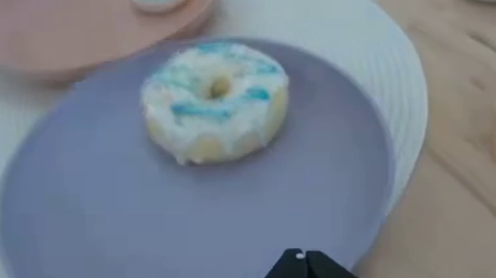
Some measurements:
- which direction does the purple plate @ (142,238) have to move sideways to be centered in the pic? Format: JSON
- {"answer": "right"}
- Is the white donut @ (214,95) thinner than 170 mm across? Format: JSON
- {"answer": true}
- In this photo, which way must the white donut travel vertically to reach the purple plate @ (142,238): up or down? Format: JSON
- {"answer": "down"}
